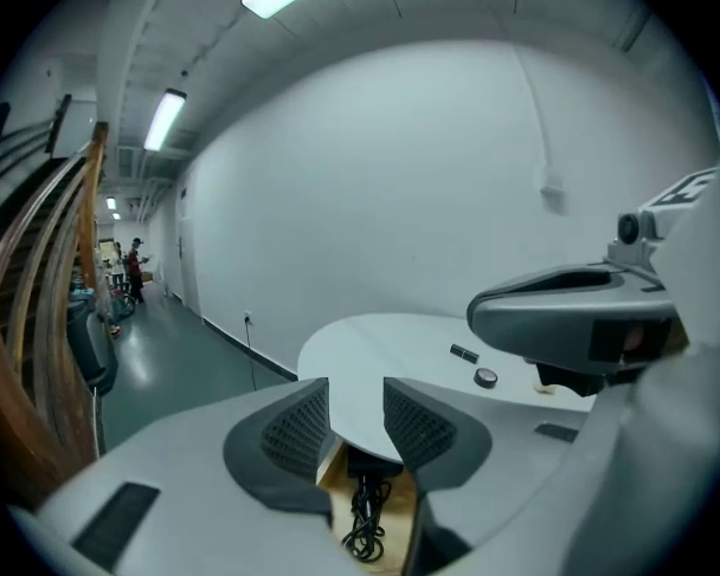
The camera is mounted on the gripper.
Give the depth of the surface at (416, 310) relative to the camera. A rough figure will do.
Relative to the camera, the surface at (416, 310) sits at a depth of 76 cm.
Camera distance of the surface at (334, 414)? A rough figure will do.
The z-distance from the camera to the surface at (334, 414) is 24 cm.
Distance, the surface at (390, 347) to the surface at (265, 298)? A rough figure will do.
Taking depth into account, the surface at (390, 347) and the surface at (265, 298) are 108 cm apart.
Which is at a greater distance from the camera, the surface at (214, 369) or the surface at (374, 220)?
Measured from the camera, the farther of the surface at (214, 369) and the surface at (374, 220) is the surface at (214, 369).
depth from camera for the surface at (390, 347)
A rough figure will do.
The estimated depth of the surface at (390, 347) from the camera is 45 cm.
i need the depth for the surface at (359, 429)
A rough figure will do.
The distance between the camera and the surface at (359, 429) comes out to 22 cm.
i need the depth for the surface at (265, 298)
A rough figure will do.
The scene depth at the surface at (265, 298) is 121 cm.
